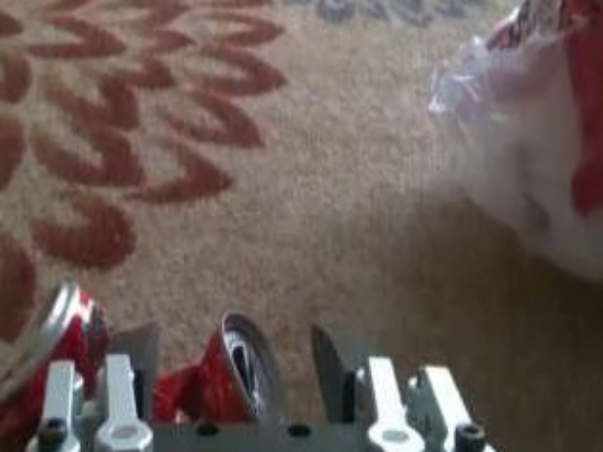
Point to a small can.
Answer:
(67, 351)

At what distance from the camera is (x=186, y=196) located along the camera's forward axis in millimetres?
322

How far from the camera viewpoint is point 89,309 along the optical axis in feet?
0.711

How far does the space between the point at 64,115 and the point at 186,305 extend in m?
0.140

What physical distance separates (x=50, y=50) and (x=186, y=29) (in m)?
0.098

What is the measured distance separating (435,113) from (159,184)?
154 mm

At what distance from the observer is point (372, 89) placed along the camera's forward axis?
1.372 ft

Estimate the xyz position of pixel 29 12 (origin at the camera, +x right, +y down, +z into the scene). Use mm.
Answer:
(-203, -119, 430)

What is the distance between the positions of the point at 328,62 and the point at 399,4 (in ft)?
0.351

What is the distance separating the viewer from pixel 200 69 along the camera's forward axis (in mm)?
406

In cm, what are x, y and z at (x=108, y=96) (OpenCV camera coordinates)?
(-12.1, -6.0, 37.2)

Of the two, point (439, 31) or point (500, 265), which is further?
point (439, 31)

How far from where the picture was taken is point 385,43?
0.462 metres

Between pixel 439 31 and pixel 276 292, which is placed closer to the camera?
pixel 276 292

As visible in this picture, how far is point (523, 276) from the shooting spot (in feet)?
1.057

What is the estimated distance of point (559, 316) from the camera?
1.012 ft

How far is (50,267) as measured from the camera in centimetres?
27.7
